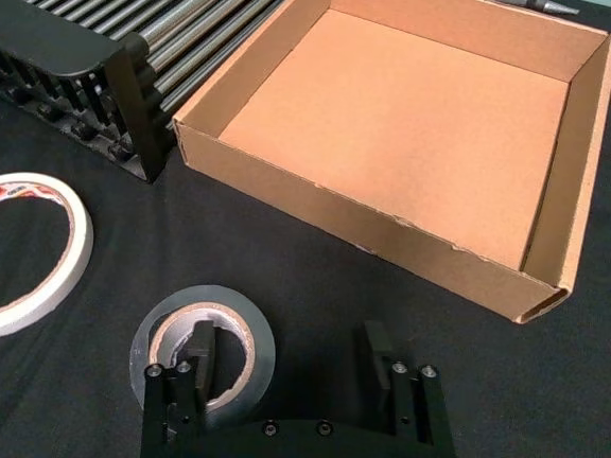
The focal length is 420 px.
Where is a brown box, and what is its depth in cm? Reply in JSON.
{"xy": [415, 120], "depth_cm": 27.4}
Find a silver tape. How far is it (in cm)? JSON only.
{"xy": [259, 354], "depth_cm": 17.6}
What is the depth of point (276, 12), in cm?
27.6
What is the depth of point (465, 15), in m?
0.298
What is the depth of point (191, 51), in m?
0.243
